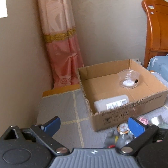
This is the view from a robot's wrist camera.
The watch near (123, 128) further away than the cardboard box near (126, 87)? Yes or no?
no
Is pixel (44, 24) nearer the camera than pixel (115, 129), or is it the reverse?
pixel (115, 129)
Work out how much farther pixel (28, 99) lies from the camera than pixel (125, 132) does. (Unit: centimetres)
16.5 cm
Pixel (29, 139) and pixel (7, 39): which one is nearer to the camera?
pixel (29, 139)
